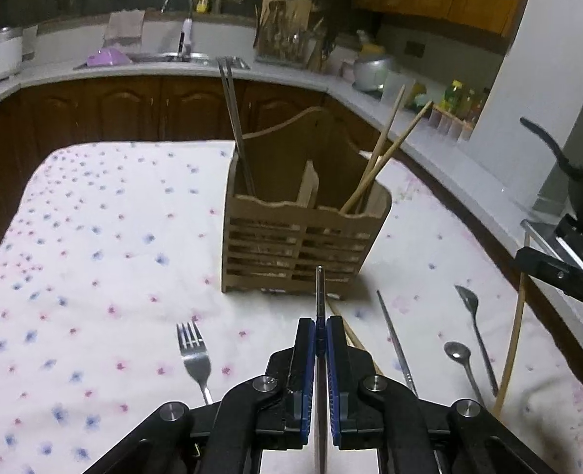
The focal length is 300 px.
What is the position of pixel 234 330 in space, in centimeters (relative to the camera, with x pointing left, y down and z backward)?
(5.6, 8.9, -27.8)

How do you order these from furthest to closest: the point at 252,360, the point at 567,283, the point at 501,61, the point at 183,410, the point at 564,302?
the point at 501,61
the point at 564,302
the point at 252,360
the point at 567,283
the point at 183,410

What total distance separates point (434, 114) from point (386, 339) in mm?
1089

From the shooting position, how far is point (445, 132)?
3.374 ft

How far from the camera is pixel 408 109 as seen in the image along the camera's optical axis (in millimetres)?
1258

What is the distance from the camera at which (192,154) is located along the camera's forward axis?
52.0 cm

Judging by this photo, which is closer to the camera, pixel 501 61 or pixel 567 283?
pixel 567 283

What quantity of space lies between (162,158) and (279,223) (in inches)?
13.57

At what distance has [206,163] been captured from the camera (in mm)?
509

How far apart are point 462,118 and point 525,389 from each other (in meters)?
1.179

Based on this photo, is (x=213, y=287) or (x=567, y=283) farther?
(x=213, y=287)

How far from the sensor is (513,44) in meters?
0.646

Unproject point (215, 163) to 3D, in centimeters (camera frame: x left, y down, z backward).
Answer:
(13.5, -13.0, -51.3)

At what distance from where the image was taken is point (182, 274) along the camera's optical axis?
1.038ft

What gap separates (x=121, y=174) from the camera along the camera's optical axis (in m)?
0.440

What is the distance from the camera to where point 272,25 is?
1.297m

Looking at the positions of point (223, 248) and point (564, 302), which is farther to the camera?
point (564, 302)

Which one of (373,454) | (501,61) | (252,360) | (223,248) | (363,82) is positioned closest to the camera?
(373,454)

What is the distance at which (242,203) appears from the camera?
24.9 centimetres

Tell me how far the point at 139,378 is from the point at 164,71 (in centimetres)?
117.8

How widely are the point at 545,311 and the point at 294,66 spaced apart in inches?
63.68

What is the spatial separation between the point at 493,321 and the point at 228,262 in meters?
0.372

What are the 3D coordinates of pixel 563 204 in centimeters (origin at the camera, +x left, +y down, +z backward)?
(-91.2, -12.3, -70.7)
